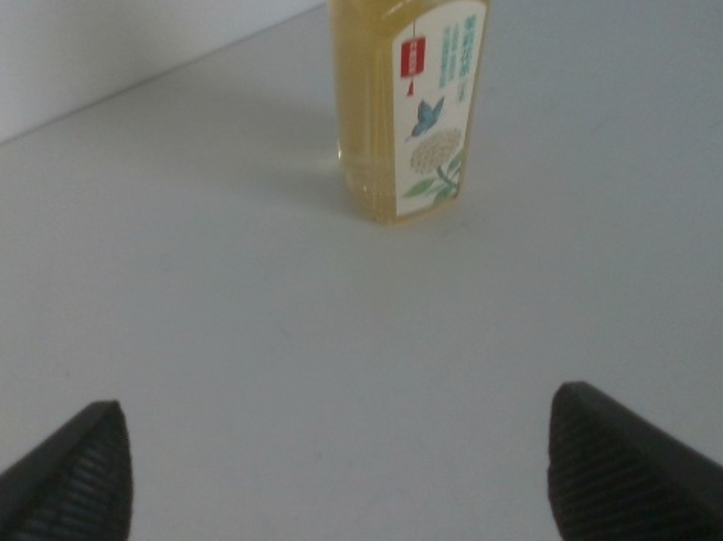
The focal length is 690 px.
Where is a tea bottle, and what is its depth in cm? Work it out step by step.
Location: (408, 105)
Opposite edges: (336, 108), (472, 108)
Span in pixels = 472 - 336 = 136 px
Physical span ≈ 6.6 cm
Depth = focal length * physical span / span in pixels = 690 * 6.6 / 136 = 33.5 cm
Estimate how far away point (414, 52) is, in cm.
28.7
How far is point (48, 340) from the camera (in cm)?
36.0
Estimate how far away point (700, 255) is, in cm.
35.7
